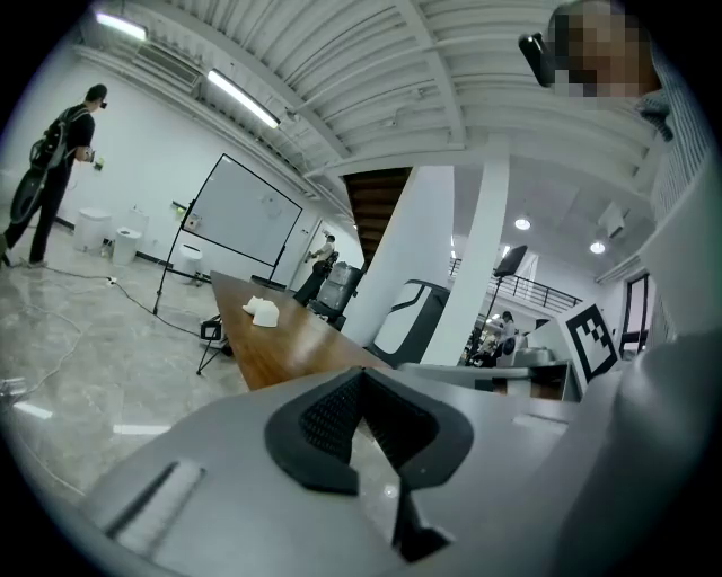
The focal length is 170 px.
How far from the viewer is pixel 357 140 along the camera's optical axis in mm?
2006

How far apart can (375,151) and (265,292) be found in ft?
7.379

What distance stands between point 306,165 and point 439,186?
2516 mm

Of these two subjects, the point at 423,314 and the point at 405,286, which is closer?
the point at 423,314

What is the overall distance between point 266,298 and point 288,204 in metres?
1.631

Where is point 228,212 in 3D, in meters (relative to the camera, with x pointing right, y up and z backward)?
(-1.455, 0.812, -1.507)

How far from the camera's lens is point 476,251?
103.0 centimetres

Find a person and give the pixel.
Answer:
[58,157]

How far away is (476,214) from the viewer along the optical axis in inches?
42.49

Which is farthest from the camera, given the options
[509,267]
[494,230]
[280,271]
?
[280,271]

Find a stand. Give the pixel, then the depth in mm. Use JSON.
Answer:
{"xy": [243, 214], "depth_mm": 1641}

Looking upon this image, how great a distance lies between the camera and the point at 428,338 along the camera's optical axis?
4.801 feet

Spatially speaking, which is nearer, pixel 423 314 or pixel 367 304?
pixel 423 314

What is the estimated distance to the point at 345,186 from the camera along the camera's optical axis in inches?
110.86

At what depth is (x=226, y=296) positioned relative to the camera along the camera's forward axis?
644 mm

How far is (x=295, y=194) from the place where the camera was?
3.483 meters

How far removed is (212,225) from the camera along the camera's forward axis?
1.421 meters

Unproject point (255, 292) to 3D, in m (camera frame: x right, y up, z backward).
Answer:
(-0.648, -0.040, -0.951)

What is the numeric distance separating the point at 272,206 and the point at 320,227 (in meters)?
2.459
